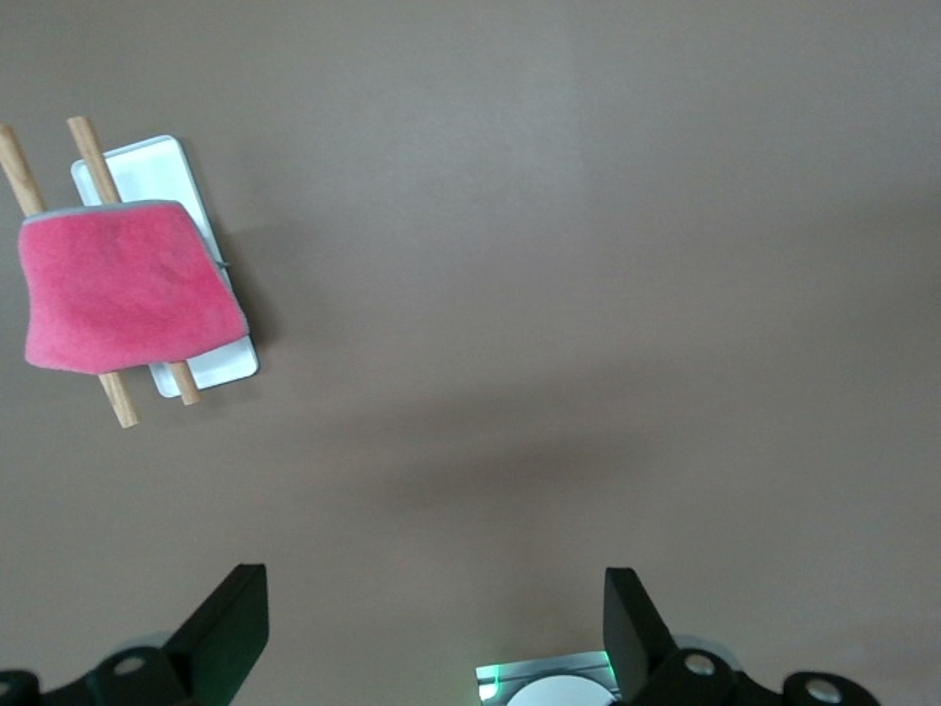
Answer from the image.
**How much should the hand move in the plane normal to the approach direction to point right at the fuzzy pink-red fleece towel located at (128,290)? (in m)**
The gripper should go 0.268 m to the left and 0.092 m up.

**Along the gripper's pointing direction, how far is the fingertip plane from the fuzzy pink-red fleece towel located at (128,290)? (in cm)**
29.7 cm along the approach axis.

